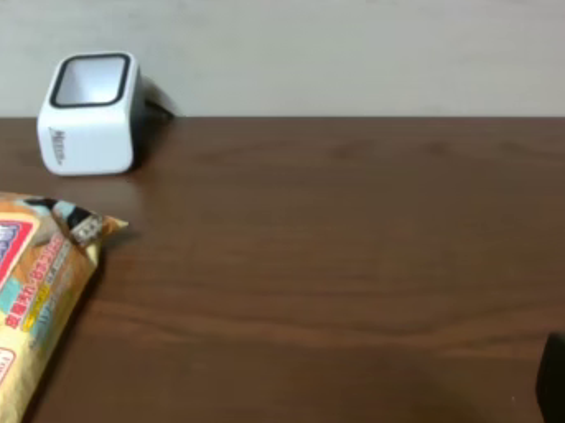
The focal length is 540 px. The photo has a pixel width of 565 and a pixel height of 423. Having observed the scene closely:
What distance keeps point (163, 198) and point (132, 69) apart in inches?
5.85

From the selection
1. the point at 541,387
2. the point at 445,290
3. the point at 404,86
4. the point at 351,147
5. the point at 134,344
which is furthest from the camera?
the point at 404,86

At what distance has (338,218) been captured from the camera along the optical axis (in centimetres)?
43.5

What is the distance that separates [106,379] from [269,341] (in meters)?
0.10

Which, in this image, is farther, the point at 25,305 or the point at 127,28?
the point at 127,28

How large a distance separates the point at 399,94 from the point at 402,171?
0.14 metres

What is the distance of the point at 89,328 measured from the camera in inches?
13.25

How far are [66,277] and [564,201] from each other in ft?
1.27

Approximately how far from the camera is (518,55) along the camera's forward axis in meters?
0.56

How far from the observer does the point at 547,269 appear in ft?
1.23

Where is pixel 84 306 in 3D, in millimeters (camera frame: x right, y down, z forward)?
(-133, 64, 355)

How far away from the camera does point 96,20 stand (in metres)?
0.57

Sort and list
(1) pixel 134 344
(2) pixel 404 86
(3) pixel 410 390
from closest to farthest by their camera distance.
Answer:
(3) pixel 410 390
(1) pixel 134 344
(2) pixel 404 86

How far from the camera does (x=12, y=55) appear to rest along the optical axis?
0.60m

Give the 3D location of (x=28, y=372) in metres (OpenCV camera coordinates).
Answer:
(-0.136, 0.087, 0.281)

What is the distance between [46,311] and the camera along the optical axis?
1.004 feet

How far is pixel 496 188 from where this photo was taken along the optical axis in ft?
1.53

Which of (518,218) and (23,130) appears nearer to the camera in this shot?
(518,218)

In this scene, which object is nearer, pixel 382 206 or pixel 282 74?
pixel 382 206

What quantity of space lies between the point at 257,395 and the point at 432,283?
0.477 feet

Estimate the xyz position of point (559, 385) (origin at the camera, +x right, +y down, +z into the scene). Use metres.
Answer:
(0.046, 0.029, 0.091)

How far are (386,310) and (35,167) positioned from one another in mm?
381

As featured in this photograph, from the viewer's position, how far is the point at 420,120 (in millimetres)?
591
